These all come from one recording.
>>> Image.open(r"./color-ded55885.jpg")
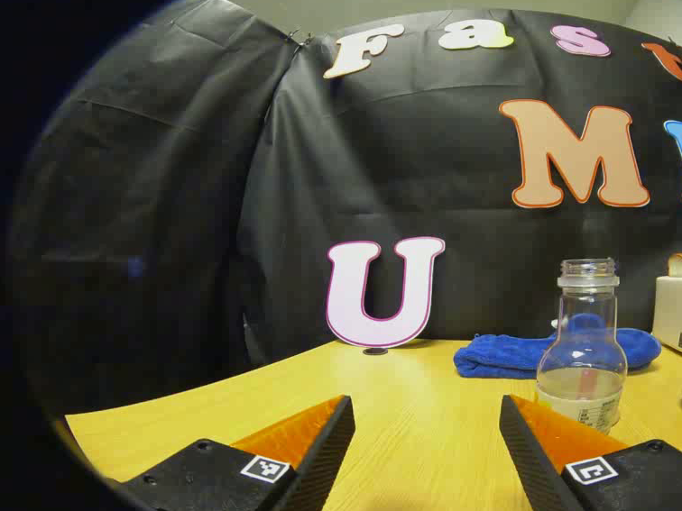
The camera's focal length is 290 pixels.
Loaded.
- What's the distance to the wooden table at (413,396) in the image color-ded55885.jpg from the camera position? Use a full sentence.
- Measured from the camera, the wooden table at (413,396) in the image color-ded55885.jpg is 331 millimeters away.
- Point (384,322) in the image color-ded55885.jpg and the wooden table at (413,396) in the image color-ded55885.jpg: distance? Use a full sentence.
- The direct distance between point (384,322) in the image color-ded55885.jpg and the wooden table at (413,396) in the image color-ded55885.jpg works out to 305 millimeters.
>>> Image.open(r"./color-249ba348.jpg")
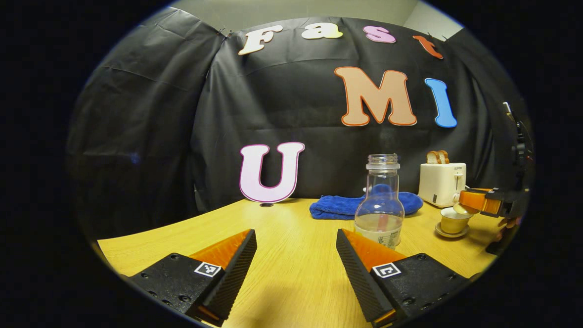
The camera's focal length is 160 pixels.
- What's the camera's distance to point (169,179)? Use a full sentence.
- The distance between the lens and point (169,179) is 674 millimeters.
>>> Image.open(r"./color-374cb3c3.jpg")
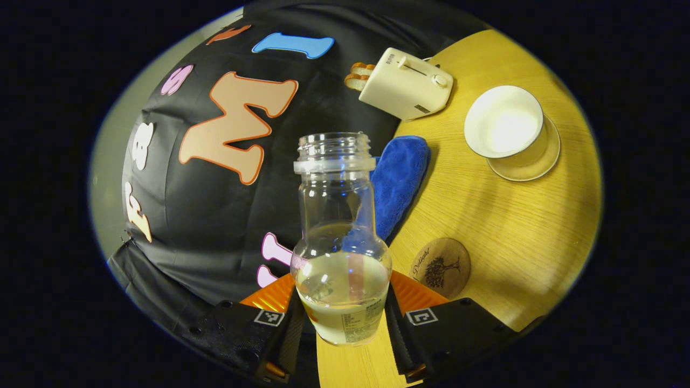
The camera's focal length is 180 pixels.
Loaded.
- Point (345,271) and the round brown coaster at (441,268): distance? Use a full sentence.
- Going straight from point (345,271) to the round brown coaster at (441,268) covers 120 millimeters.
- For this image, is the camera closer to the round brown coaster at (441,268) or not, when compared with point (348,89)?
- yep
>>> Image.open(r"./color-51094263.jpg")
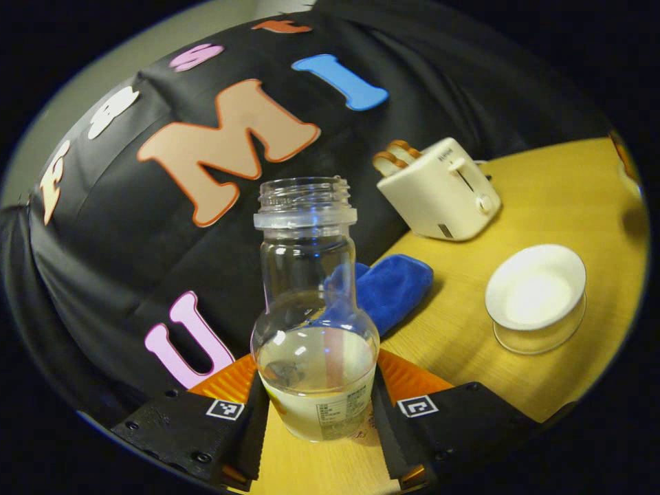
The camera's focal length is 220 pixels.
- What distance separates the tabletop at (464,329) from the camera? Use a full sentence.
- The camera depth at the tabletop at (464,329) is 171 millimeters.
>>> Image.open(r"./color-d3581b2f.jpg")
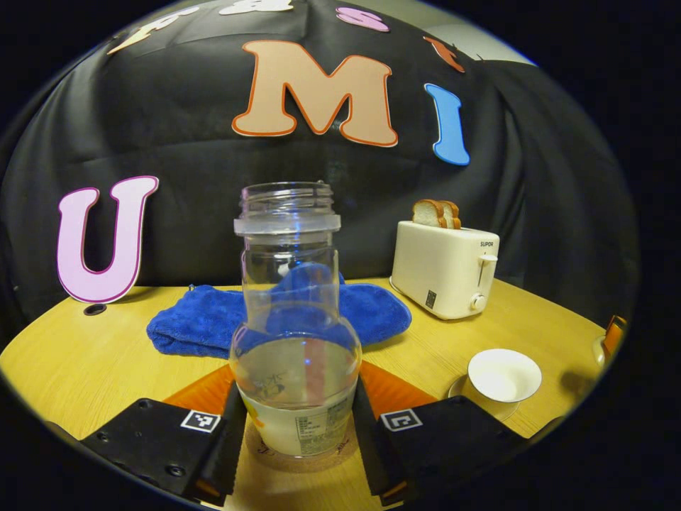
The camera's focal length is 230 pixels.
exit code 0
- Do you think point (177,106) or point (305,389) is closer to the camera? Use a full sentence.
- Depth-wise, of point (177,106) and point (305,389), the nearer is point (305,389).
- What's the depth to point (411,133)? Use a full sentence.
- Point (411,133) sits 463 millimeters from the camera.
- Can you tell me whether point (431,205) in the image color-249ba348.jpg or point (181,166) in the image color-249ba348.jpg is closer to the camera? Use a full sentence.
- From the camera's viewpoint, the closer of point (431,205) in the image color-249ba348.jpg and point (181,166) in the image color-249ba348.jpg is point (431,205) in the image color-249ba348.jpg.
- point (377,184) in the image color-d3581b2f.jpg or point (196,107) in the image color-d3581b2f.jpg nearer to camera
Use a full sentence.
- Weighing point (377,184) in the image color-d3581b2f.jpg against point (196,107) in the image color-d3581b2f.jpg for camera distance, the nearer is point (196,107) in the image color-d3581b2f.jpg.
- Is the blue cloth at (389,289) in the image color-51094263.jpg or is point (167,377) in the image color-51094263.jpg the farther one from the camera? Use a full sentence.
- When the blue cloth at (389,289) in the image color-51094263.jpg and point (167,377) in the image color-51094263.jpg are compared by camera distance, the farther is point (167,377) in the image color-51094263.jpg.
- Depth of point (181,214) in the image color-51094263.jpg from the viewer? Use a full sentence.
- In camera coordinates, point (181,214) in the image color-51094263.jpg has a depth of 422 millimeters.
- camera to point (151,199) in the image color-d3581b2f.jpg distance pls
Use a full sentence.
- From the look of it, point (151,199) in the image color-d3581b2f.jpg is 324 millimeters from the camera.
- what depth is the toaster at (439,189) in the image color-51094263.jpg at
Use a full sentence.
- The camera is separated from the toaster at (439,189) in the image color-51094263.jpg by 290 millimeters.
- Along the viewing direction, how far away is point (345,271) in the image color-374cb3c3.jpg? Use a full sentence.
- The distance from the camera to point (345,271) in the image color-374cb3c3.jpg is 79 millimeters.
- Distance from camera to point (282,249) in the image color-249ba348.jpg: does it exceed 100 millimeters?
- yep
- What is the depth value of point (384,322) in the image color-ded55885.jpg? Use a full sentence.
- Measured from the camera, point (384,322) in the image color-ded55885.jpg is 633 millimeters away.
